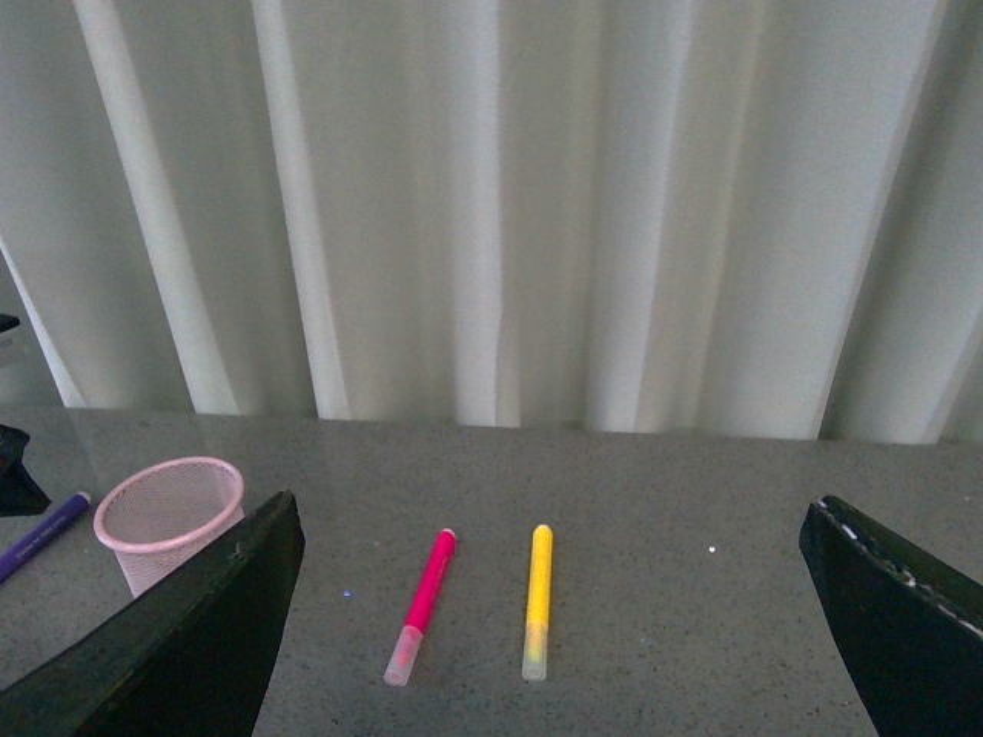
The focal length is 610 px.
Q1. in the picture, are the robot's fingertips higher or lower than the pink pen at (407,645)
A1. Higher

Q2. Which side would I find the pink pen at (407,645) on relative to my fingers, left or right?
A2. Left

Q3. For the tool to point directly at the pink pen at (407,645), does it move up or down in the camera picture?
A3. Down

